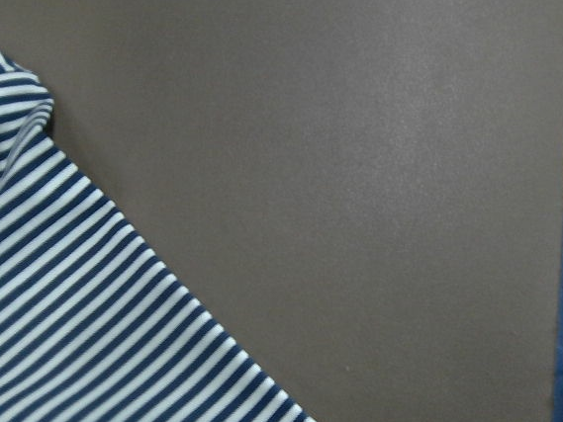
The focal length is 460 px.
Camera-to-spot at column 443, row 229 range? approximately 169 millimeters
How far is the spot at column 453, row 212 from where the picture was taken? approximately 171 millimeters
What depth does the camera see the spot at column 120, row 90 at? approximately 185 millimeters
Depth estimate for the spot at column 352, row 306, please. approximately 163 millimeters
